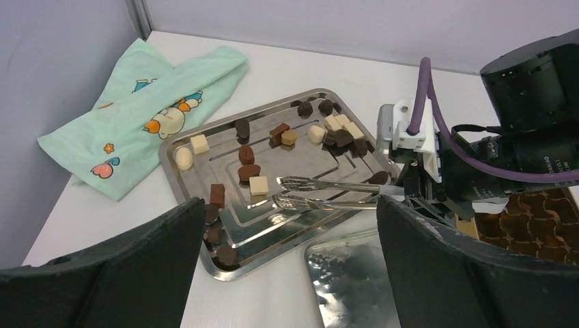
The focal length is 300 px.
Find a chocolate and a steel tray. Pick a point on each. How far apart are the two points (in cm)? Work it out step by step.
Chocolate: pixel (248, 171), depth ≈ 46.3 cm
Steel tray: pixel (266, 230), depth ≈ 42.7 cm
Gap in the image plane ≈ 9.1 cm
Depth gap = 46.3 - 42.7 = 3.6 cm
Distance = sqrt(gap in the image plane^2 + depth gap^2) = sqrt(9.1^2 + 3.6^2) = 9.8 cm
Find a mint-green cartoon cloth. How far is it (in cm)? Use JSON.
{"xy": [103, 146], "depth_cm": 44.2}
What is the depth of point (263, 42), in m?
0.683
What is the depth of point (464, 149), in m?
0.271
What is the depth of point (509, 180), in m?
0.252
